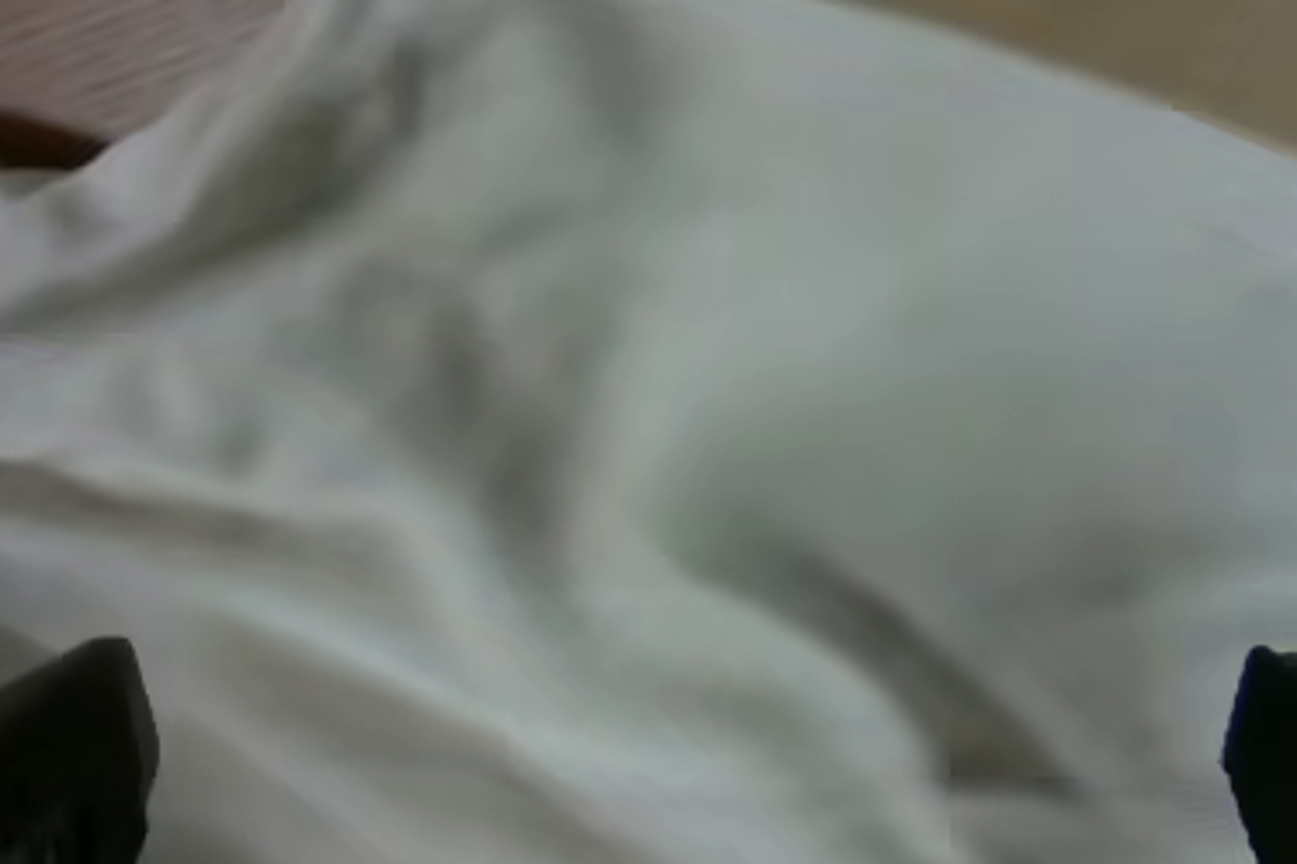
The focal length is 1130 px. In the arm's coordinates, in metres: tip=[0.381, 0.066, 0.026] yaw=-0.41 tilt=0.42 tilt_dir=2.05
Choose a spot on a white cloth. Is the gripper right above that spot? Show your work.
White cloth: pixel (695, 411)
Where the gripper would land: (825, 536)
Offset right in the image ≈ -0.016 m
Offset up in the image ≈ 0.014 m
Image right, in the arm's axes = (cos(yaw), sin(yaw)) = (cos(-0.41), sin(-0.41)) = (0.917, -0.399)
Image up, in the arm's axes = (-sin(yaw), cos(yaw)) = (0.399, 0.917)
Move = offset right · image right + offset up · image up = -0.016 · (0.917, -0.399) + 0.014 · (0.399, 0.917) = (-0.009, 0.019) m
Target = tip + move = (0.381, 0.066) + (-0.009, 0.019) = (0.372, 0.085) m
Length of the move = √((-0.009)² + 0.019²) = 0.021 m
Lined up (within 0.02 m)? 0.021 ≥ 0.02, so no
